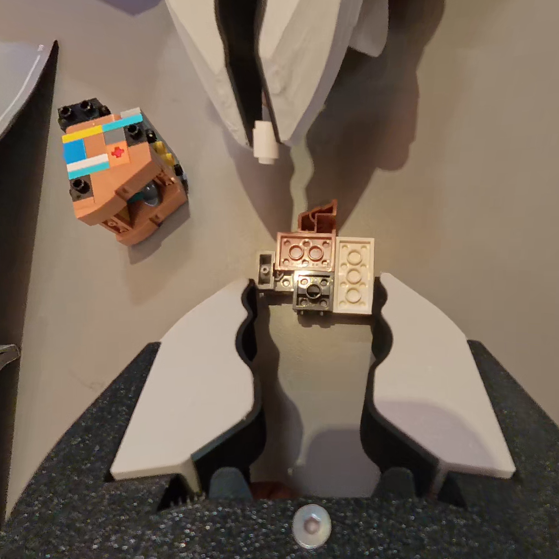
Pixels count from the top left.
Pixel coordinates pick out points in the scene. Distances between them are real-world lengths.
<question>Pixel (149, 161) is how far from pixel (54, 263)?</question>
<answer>7.5cm.</answer>
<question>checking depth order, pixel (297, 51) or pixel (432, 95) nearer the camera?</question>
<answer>Pixel (297, 51).</answer>
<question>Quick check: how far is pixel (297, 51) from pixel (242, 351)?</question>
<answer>8.0cm.</answer>
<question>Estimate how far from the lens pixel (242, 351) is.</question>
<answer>9.4cm.</answer>
